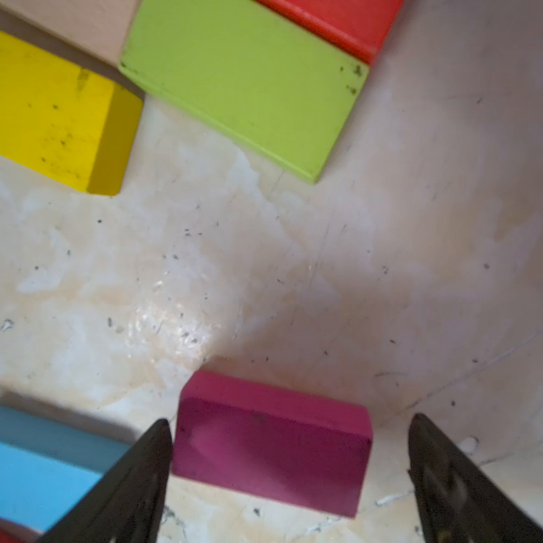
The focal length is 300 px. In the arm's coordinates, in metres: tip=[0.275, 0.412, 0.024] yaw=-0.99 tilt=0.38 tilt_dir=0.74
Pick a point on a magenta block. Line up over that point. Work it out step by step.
Magenta block: at (273, 452)
Spot straight below the gripper: (285, 440)
Offset right in the image ≈ -0.004 m
Offset up in the image ≈ -0.004 m
Image right, in the arm's axes = (cos(yaw), sin(yaw)) = (cos(-0.99), sin(-0.99)) = (0.549, -0.836)
Image up, in the arm's axes = (-sin(yaw), cos(yaw)) = (0.836, 0.549)
Move = offset right · image right + offset up · image up = -0.004 · (0.549, -0.836) + (-0.004) · (0.836, 0.549) = (-0.006, 0.001) m
Goal = tip + move = (0.275, 0.412) + (-0.006, 0.001) = (0.269, 0.413) m
Length of the move = √((-0.006)² + 0.001²) = 0.006 m
Lined up to begin with (within 0.02 m)? 0.006 < 0.02, so yes
